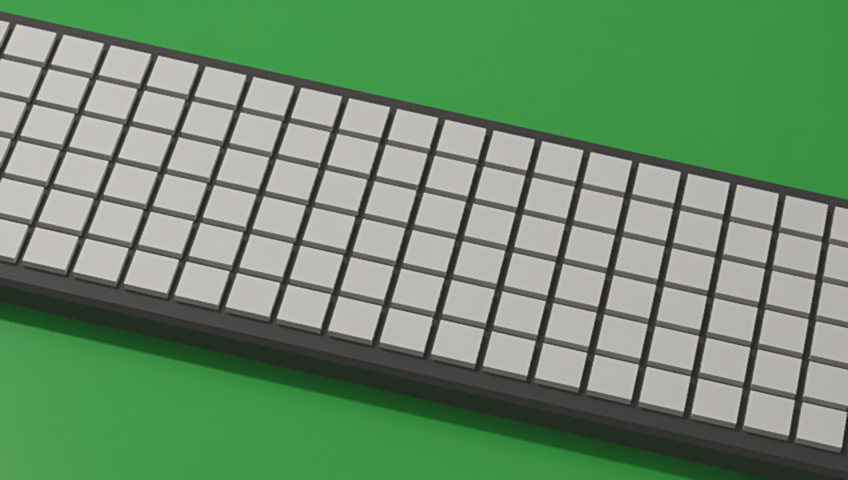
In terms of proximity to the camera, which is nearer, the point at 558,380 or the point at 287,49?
the point at 558,380

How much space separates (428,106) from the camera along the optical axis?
1071mm

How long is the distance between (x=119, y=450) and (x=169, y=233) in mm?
88

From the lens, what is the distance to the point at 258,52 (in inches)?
43.39

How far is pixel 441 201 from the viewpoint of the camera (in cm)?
103.7

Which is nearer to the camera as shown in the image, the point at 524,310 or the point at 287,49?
the point at 524,310

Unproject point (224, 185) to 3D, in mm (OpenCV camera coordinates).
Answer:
(-75, -20, 1037)

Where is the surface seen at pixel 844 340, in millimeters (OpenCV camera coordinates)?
(153, 37, 1011)

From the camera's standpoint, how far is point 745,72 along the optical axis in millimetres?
1117

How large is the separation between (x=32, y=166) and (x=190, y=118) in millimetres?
64

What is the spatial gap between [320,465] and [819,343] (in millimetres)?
188

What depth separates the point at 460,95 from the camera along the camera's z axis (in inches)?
43.16

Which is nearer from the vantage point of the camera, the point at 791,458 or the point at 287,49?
the point at 791,458

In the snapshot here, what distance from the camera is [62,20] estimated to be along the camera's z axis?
1104mm

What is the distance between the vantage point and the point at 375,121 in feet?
3.478

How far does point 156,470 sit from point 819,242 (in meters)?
0.264

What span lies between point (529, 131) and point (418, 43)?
0.072 meters

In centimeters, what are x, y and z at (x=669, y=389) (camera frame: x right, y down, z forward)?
(8.8, 5.3, 99.1)

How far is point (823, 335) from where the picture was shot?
1012 mm

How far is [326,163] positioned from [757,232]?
0.539ft

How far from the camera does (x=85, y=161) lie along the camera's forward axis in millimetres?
1035
